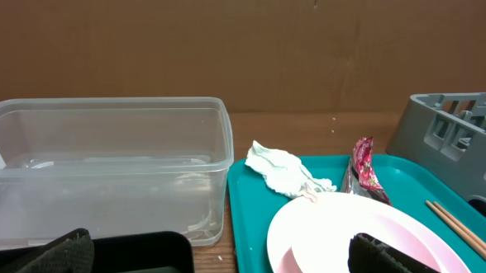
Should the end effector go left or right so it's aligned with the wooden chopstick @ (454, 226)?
right
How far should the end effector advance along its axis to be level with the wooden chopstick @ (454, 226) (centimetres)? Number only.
17.4
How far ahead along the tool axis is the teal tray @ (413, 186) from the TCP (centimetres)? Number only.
25.5
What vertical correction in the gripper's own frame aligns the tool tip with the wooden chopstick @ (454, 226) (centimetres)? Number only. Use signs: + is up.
-15.0
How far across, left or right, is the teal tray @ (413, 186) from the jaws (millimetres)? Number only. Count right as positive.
280
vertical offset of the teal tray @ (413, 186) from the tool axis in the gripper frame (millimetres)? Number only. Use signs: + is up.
-149
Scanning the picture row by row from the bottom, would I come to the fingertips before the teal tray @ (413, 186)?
yes
